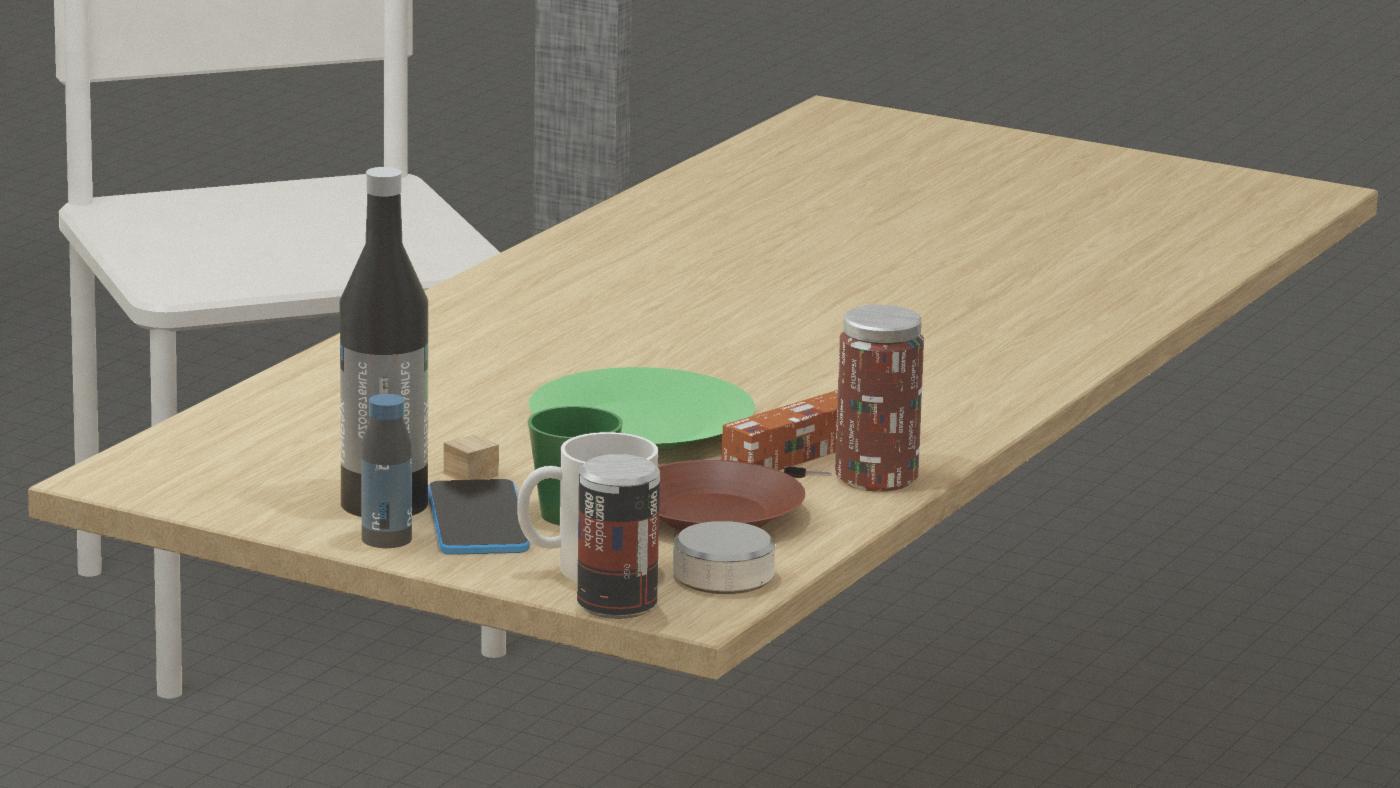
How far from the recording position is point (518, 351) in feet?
14.134

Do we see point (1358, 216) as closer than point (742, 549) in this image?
No

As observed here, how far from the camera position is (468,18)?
780.1cm

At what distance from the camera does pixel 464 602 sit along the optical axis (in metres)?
3.742

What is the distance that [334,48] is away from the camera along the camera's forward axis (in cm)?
525.1

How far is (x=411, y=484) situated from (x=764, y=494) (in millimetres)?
323

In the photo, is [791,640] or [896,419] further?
[791,640]

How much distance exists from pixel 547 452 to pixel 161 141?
3.313m

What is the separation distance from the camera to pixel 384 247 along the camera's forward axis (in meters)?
3.824

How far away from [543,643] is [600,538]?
153.4cm

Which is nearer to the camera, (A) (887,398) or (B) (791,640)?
(A) (887,398)

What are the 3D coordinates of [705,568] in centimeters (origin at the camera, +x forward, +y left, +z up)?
(373.1, -0.5, -14.5)

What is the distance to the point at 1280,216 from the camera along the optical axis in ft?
15.667

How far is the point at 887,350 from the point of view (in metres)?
3.924

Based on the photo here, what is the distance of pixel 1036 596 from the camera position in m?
5.350

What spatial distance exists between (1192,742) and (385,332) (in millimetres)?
1458

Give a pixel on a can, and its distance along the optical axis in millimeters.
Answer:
(618,536), 3655 millimeters

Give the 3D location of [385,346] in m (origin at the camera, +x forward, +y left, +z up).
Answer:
(3.830, 0.267, 0.040)
